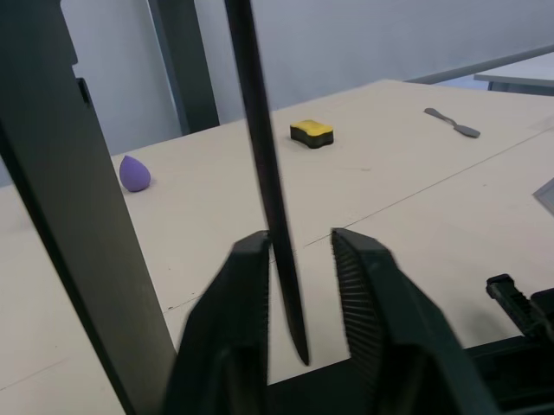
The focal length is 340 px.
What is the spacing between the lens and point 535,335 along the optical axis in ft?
0.463

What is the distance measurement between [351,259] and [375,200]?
265mm

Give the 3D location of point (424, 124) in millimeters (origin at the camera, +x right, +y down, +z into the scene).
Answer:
(225, -125, 504)

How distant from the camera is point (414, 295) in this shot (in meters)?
0.066

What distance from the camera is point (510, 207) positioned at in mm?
289

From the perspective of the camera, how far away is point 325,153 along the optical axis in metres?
0.455

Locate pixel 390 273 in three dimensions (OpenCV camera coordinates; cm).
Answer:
(2.4, 1.4, 7.0)

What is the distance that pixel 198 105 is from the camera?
75.7 centimetres

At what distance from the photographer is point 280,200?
0.084 meters

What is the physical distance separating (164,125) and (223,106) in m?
0.150

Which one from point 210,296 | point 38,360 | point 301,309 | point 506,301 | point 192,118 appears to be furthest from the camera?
point 192,118

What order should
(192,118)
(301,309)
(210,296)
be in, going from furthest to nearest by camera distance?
(192,118)
(301,309)
(210,296)

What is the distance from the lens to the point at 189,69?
2.367 ft

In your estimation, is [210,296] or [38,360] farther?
[38,360]

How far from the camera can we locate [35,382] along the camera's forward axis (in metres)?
0.199

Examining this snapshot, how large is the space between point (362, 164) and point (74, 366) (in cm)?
33.9

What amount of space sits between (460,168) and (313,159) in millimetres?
172

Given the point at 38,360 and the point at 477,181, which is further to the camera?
the point at 477,181

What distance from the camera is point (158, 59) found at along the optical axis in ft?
2.428

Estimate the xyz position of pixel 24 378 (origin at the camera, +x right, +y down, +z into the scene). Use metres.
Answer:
(-0.152, 0.104, 0.204)

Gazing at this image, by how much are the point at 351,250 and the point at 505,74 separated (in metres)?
1.024

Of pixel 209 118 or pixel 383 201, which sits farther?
pixel 209 118
